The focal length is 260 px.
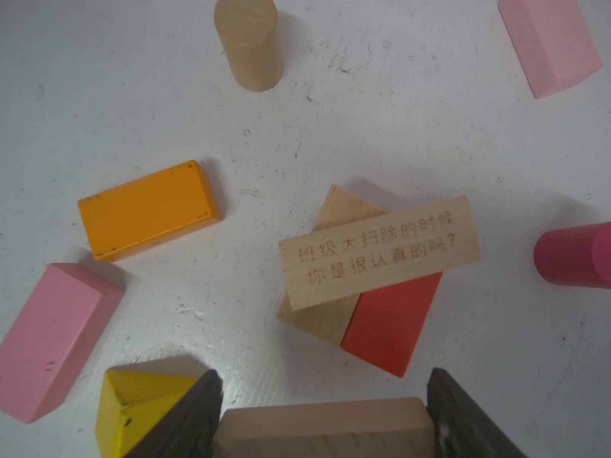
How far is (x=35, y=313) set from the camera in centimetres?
11.7

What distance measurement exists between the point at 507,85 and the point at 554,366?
0.500ft

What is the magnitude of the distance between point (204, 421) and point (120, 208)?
9.7 centimetres

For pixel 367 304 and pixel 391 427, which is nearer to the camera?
pixel 391 427

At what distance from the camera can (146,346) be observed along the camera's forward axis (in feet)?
0.419

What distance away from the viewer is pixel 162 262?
13.4 cm

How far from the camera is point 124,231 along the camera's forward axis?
12.3cm

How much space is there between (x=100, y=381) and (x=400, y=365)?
0.142m

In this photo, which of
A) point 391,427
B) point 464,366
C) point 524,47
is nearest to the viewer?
point 391,427

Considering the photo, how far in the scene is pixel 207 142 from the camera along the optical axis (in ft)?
0.467

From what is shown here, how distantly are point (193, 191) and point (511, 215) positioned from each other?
6.67 inches

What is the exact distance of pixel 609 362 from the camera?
0.126 meters

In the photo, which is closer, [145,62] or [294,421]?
[294,421]

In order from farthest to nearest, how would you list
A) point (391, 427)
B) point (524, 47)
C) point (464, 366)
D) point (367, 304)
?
1. point (524, 47)
2. point (464, 366)
3. point (367, 304)
4. point (391, 427)

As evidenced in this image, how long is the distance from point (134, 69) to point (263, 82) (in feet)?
0.234

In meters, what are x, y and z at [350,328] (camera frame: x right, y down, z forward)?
(0.019, 0.039, 0.104)

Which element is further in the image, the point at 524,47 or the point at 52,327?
the point at 524,47

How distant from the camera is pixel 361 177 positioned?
0.460 ft

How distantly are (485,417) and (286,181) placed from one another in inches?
4.65

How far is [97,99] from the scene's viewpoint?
0.478 feet

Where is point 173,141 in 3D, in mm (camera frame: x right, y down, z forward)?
(-70, -43, 142)

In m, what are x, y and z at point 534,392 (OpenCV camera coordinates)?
(0.122, 0.082, 0.124)

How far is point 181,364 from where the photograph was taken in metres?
0.126
